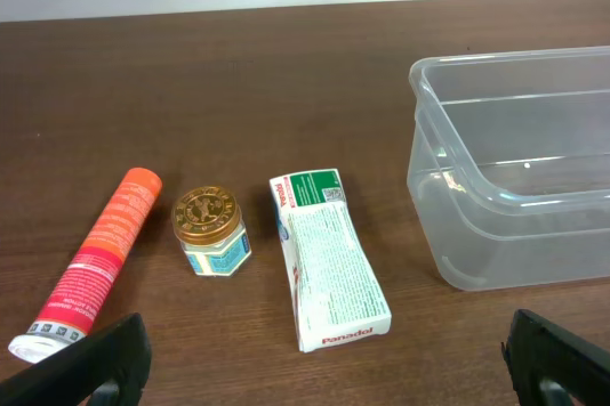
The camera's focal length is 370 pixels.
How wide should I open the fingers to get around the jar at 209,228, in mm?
38 millimetres

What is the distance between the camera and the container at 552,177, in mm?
313 millimetres

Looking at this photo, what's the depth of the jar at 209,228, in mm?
216 millimetres

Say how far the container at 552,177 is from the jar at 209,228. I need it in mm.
278 millimetres

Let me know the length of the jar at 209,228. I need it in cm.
5.8 centimetres

